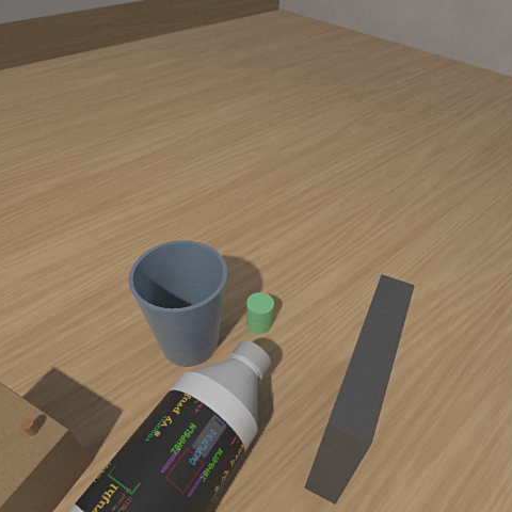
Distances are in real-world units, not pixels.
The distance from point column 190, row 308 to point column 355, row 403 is 122 mm.
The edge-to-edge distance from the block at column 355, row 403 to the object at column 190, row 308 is 99 mm.
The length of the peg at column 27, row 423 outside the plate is 10 mm.
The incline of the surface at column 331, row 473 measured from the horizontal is 90 deg.
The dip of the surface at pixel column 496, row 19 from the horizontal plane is 90 deg.
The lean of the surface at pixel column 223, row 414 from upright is 62 deg.
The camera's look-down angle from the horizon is 44 deg.
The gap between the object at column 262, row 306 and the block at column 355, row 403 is 76 mm.
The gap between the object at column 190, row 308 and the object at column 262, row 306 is 25 mm.
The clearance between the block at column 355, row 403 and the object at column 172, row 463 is 41 mm.
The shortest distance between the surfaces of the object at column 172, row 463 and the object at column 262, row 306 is 37 mm.
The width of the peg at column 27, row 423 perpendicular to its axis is 7 mm.
